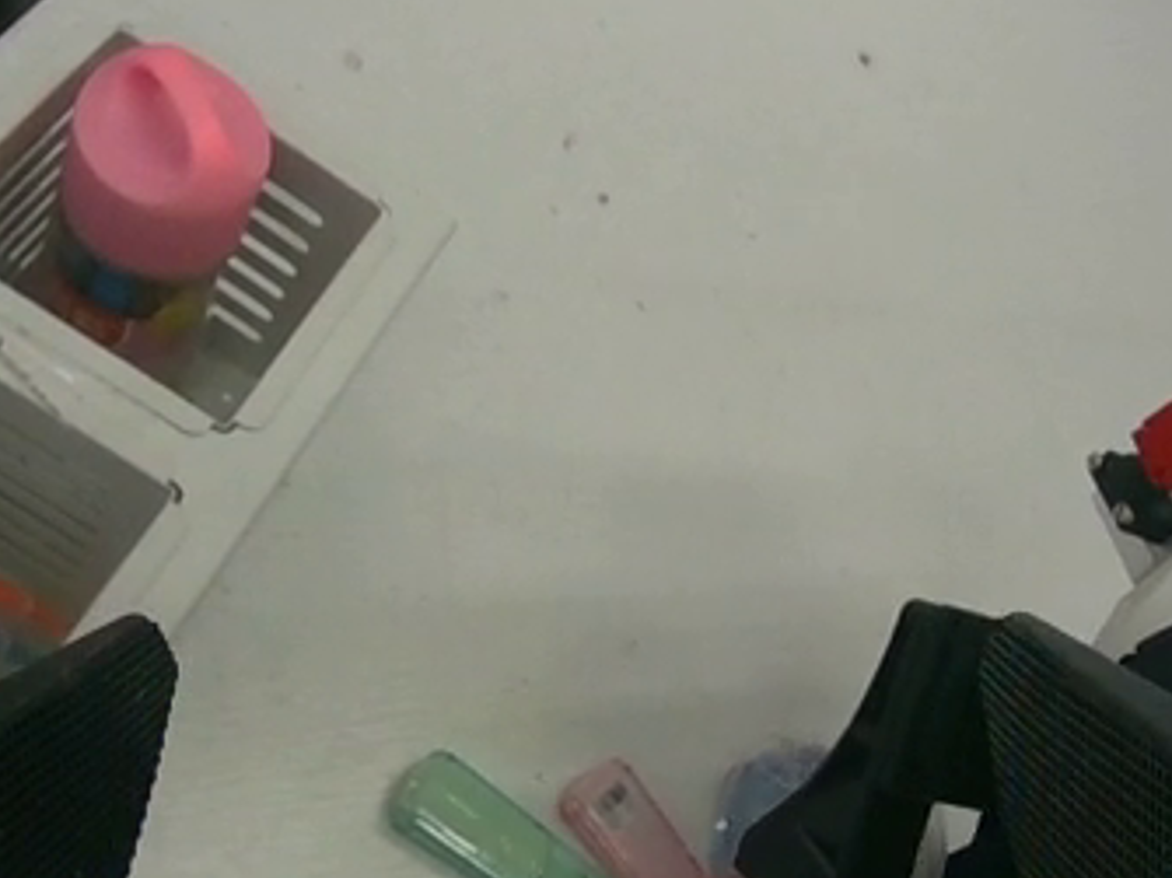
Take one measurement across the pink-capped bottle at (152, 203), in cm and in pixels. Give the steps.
True size ~ 3.8 cm
Endpoints: (64, 167), (238, 239)
Size in the image = sqrt((238 - 64)**2 + (239 - 167)**2) = 188 px
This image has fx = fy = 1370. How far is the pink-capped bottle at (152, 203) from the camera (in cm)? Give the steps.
Distance from the camera = focal length * true size / size in the image = 1370 * 3.8 / 188 = 27.7 cm
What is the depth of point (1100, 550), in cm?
60.4
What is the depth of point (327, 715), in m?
0.41
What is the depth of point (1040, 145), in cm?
69.7
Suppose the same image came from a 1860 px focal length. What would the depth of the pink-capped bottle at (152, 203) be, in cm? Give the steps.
Distance from the camera = focal length * true size / size in the image = 1860 * 3.8 / 188 = 37.6 cm
